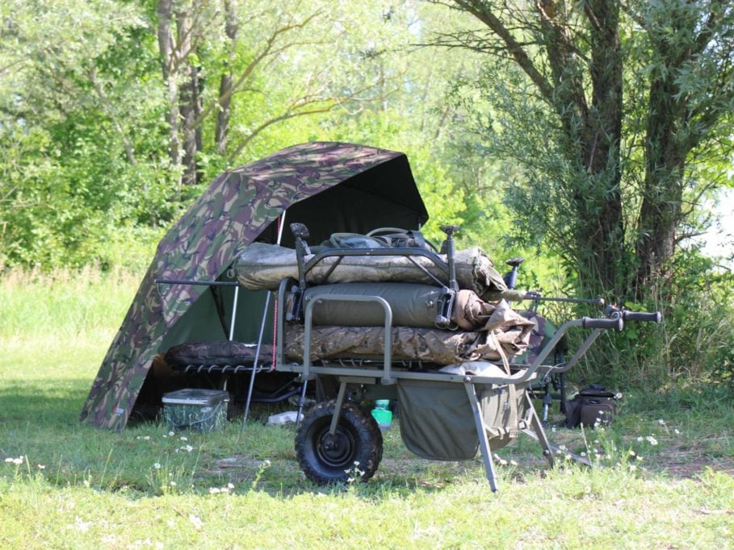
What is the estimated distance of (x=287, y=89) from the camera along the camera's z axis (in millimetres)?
45646

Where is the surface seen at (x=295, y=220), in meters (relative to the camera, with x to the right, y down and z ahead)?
(-0.70, -0.53, 18.64)

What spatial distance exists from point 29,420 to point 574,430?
15.2 ft

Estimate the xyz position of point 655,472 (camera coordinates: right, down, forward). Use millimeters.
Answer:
(1651, 1131, 11010)

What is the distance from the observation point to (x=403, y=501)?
374 inches

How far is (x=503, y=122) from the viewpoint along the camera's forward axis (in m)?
17.7

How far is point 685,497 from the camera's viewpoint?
9.57 m

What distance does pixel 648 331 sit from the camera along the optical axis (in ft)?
55.6

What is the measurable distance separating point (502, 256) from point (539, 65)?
15547 mm

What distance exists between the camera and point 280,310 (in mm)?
10474

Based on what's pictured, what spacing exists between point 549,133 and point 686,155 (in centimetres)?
139

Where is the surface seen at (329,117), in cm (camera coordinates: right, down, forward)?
(-101, -430, 5228)

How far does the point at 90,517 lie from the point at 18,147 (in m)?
32.3

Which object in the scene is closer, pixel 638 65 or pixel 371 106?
pixel 638 65

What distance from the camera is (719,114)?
51.8 ft

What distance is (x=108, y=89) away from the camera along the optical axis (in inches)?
1587

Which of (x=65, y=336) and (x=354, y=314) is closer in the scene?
(x=354, y=314)

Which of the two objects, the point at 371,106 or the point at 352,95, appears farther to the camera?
the point at 371,106

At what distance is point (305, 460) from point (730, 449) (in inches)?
126

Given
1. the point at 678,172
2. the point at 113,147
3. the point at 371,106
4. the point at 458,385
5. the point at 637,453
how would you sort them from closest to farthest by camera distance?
the point at 458,385 < the point at 637,453 < the point at 678,172 < the point at 113,147 < the point at 371,106

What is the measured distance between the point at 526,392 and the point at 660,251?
634 cm

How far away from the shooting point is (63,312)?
93.3 feet

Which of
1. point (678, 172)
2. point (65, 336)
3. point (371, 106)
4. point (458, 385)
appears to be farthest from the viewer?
point (371, 106)
